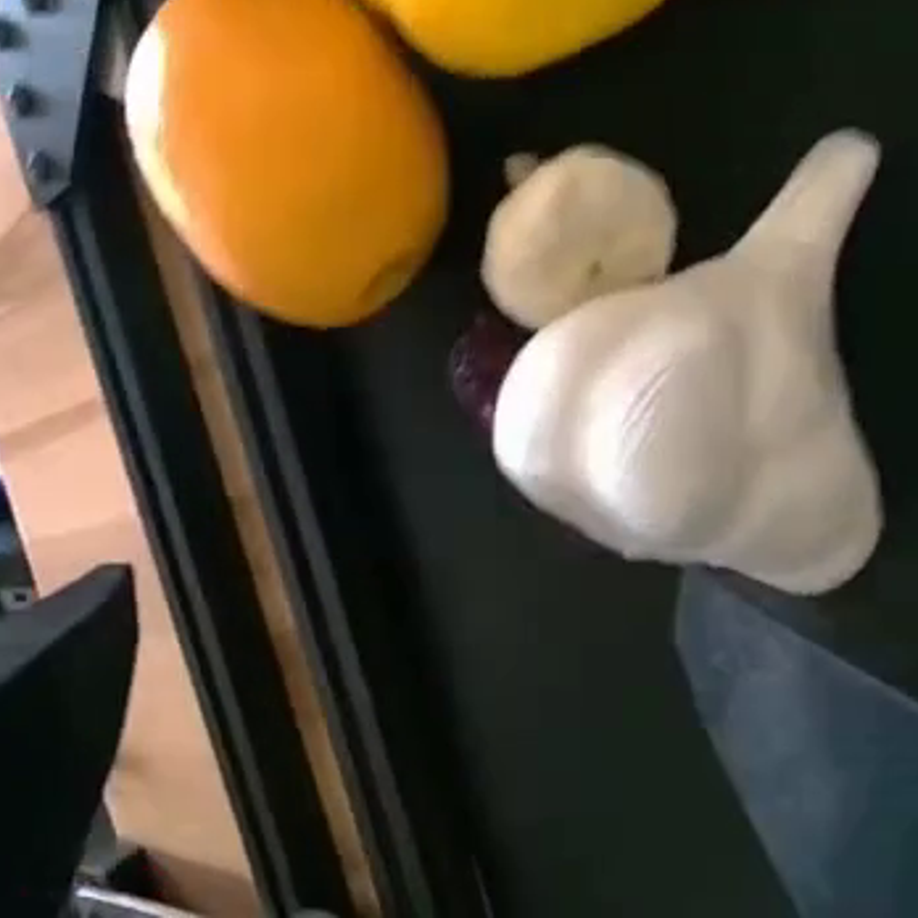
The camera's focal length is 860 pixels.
the raised frame rail seen at (143, 365) L-R distance from jaws:
Left by 67 millimetres
the large garlic bulb seen at (697, 420) L-R distance from jaws:
Right by 42 millimetres
the orange-yellow lemon seen at (286, 141) L-R distance from jaws:
Left by 19 millimetres
the raised frame rail seen at (143, 365) forward distance from tips along the approach axis:
148 millimetres
